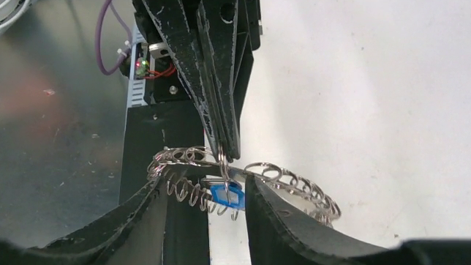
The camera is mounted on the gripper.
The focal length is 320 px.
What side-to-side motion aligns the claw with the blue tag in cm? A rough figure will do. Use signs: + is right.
+2

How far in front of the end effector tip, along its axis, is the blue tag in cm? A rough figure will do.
2

